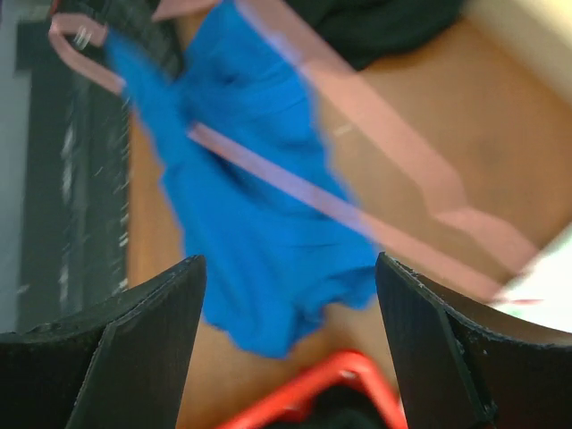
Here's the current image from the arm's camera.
The black garment at column 366, row 30, left or right of the fingertips, and how much, in m? Answer: 0.074 right
How much farther forward along the gripper's axis is the black garment at column 366, row 30 than the fingertips, in m? Answer: 0.283
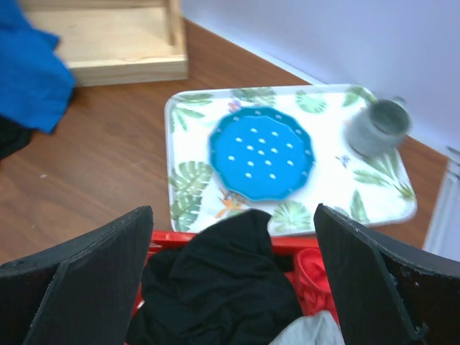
The blue dotted plate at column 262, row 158, left or right of the fingertips, and how much, in m? Answer: 0.051 right
How much farther forward along the gripper's axis is the black garment at column 214, row 291 than the fingertips, in m? Answer: 0.035
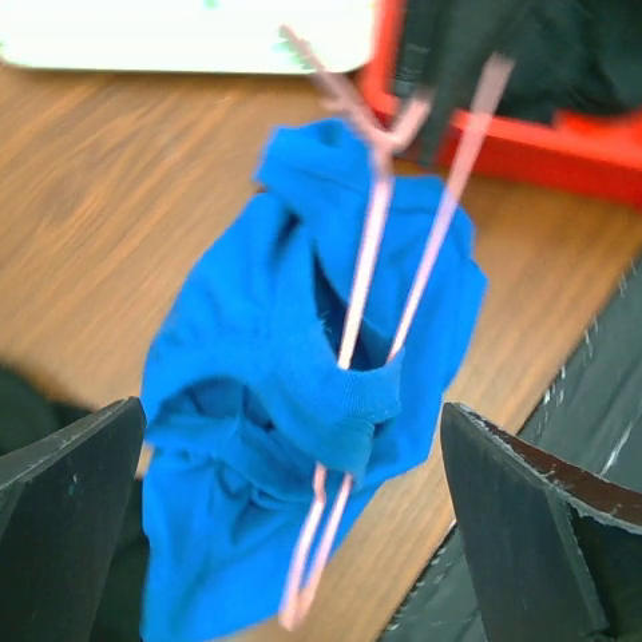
The blue fabric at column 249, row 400, left or right of the fingertips, and how much, in m? Answer: 0.034 left
How much farther forward along the gripper's axis is the blue fabric than the fingertips, in m? Answer: 0.102
